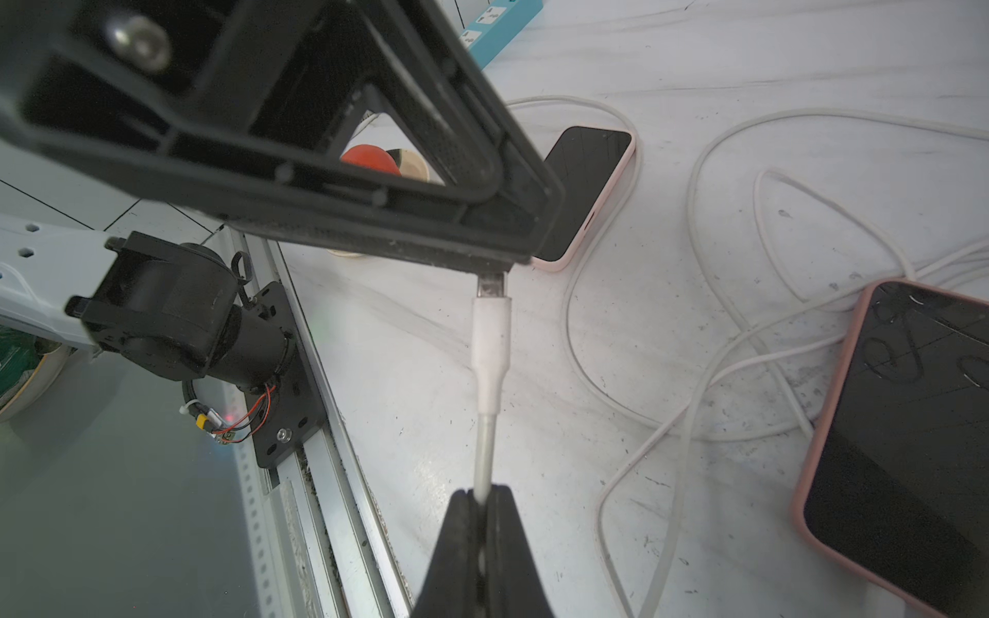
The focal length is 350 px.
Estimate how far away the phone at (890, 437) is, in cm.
17.0
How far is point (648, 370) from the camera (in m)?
0.238
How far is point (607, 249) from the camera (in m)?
0.289
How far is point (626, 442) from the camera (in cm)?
22.3
